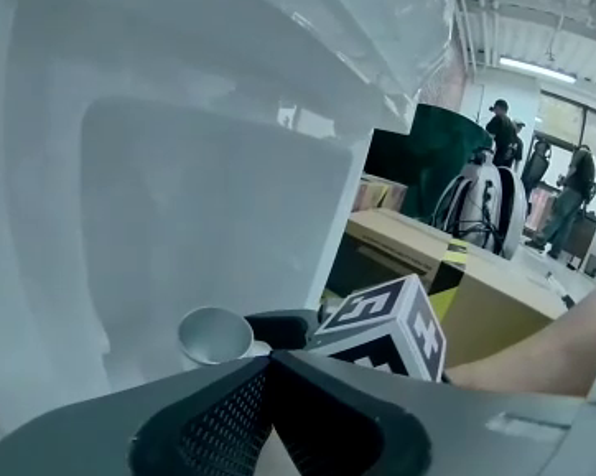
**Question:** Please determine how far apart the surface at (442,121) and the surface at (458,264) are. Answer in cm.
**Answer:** 88.5 cm

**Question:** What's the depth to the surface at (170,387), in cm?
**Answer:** 7.0 cm

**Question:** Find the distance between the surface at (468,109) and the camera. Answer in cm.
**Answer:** 369.5 cm

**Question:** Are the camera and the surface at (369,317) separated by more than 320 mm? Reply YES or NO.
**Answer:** NO

